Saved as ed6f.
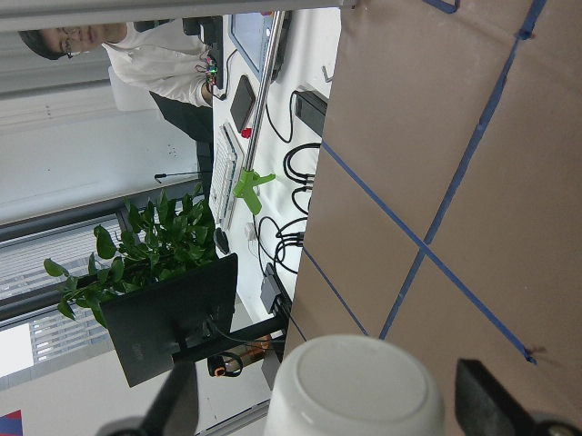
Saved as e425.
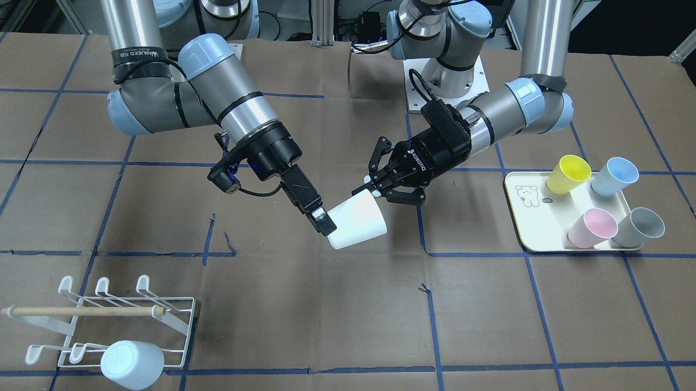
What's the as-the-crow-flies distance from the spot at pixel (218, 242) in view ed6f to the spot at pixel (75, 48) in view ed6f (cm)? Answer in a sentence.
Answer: The real-world distance between the spot at pixel (218, 242) in view ed6f and the spot at pixel (75, 48) in view ed6f is approximately 76.4 cm.
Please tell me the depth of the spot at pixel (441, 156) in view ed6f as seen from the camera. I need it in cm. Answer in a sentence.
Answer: From where the picture was taken, the spot at pixel (441, 156) in view ed6f is about 44.7 cm away.
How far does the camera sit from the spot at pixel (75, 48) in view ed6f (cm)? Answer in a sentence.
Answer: The range from the camera to the spot at pixel (75, 48) in view ed6f is 120.7 cm.
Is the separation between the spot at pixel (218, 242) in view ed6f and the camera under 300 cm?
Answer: Yep
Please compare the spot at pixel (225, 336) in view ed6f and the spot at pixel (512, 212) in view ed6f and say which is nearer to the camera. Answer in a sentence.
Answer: Comparing the spot at pixel (225, 336) in view ed6f and the spot at pixel (512, 212) in view ed6f, the smaller distance from the camera belongs to the spot at pixel (512, 212) in view ed6f.
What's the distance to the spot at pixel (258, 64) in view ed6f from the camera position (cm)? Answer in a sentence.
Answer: In camera coordinates, the spot at pixel (258, 64) in view ed6f has a depth of 87.5 cm.
